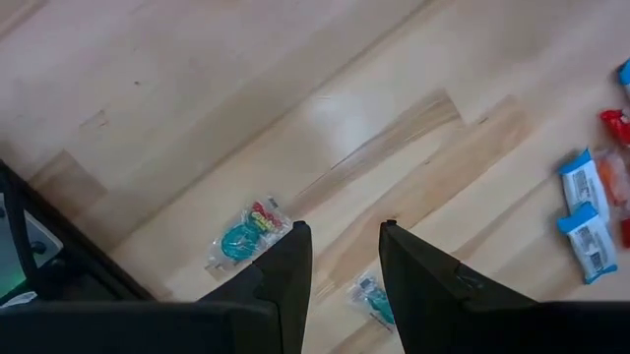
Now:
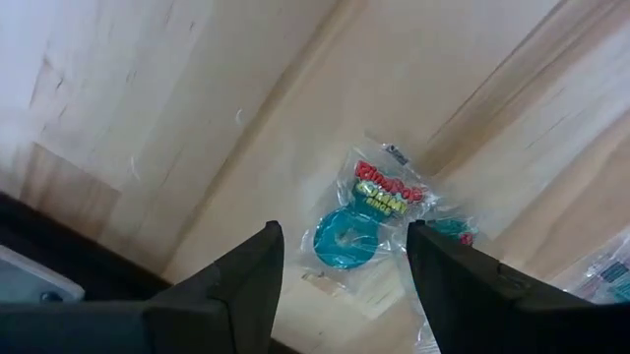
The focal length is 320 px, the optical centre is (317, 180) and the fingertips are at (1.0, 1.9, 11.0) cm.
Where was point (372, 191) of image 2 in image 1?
[258, 217]
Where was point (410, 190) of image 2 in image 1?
[276, 220]
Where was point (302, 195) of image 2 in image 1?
[222, 214]
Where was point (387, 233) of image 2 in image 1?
[261, 241]
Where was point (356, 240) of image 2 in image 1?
[245, 243]
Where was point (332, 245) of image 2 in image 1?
[231, 244]
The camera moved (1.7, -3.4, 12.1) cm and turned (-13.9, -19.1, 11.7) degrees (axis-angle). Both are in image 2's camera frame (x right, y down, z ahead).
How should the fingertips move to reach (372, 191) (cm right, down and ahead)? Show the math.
In image 1: (258, 217)
Lens distortion: small
Corrected for the turn = (258, 217) rotated by (13.9, 19.1, -11.7) degrees = (366, 139)
Disparity in y = 139 − 191 = -52 px
Pixels from centre = 139 − 180 = -41 px
Depth = (focal length × move down − pixels from centre × move ahead) ÷ disparity = (320 × (-3.4) − (-41) × 12.1) ÷ (-52) = (-1088 − (-496.1)) ÷ (-52) = -591.9 ÷ (-52) = 11.4 cm
Right of the camera = (x − centre x) × depth ÷ focal length = (372 − 317) × 11.4 ÷ 320 = 2.0 cm
Down from the camera = (y − centre y) × depth ÷ focal length = (191 − 180) × 11.4 ÷ 320 = 0.4 cm
Offset = (right, down, depth) − fingertips = (2.0, 0.4, 11.4) − (1.0, 1.9, 11.0) = (1.0, -1.5, 0.4) cm
Would the fingertips close on that exact spot? maybe
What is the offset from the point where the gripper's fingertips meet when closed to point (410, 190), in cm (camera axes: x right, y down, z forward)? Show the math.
In image 1: (276, 220)
Lens distortion: small
Corrected for the turn = (276, 220) rotated by (13.9, 19.1, -11.7) degrees = (385, 138)
Disparity in y = 138 − 190 = -52 px
Pixels from centre = 138 − 180 = -42 px
Depth = (focal length × move down − pixels from centre × move ahead) ÷ disparity = (320 × (-3.4) − (-42) × 12.1) ÷ (-52) = (-1088 − (-508.2)) ÷ (-52) = -579.8 ÷ (-52) = 11.1 cm
Right of the camera = (x − centre x) × depth ÷ focal length = (410 − 317) × 11.1 ÷ 320 = 3.2 cm
Down from the camera = (y − centre y) × depth ÷ focal length = (190 − 180) × 11.1 ÷ 320 = 0.3 cm
Offset = (right, down, depth) − fingertips = (3.2, 0.3, 11.1) − (1.0, 1.9, 11.0) = (2.2, -1.6, 0.1) cm
Would the fingertips close on that exact spot? maybe
